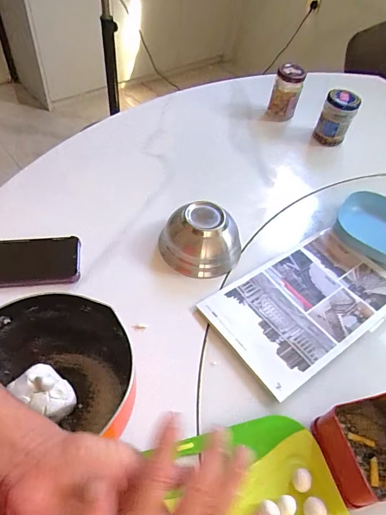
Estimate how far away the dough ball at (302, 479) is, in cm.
38.6
